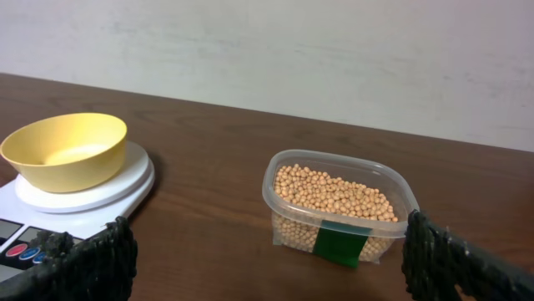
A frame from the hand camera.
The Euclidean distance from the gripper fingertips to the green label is 20.3 cm.
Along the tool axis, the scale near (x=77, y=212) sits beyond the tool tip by 15.7 cm.
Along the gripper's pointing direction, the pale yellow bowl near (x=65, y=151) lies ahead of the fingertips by 23.2 cm.
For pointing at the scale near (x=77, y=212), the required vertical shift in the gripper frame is down.
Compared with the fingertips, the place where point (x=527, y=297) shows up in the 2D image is lower.
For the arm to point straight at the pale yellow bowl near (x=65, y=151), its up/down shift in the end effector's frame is 7.2 cm down.
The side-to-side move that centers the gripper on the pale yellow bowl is 25.2 cm to the left.
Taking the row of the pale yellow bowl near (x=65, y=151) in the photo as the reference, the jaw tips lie below it.
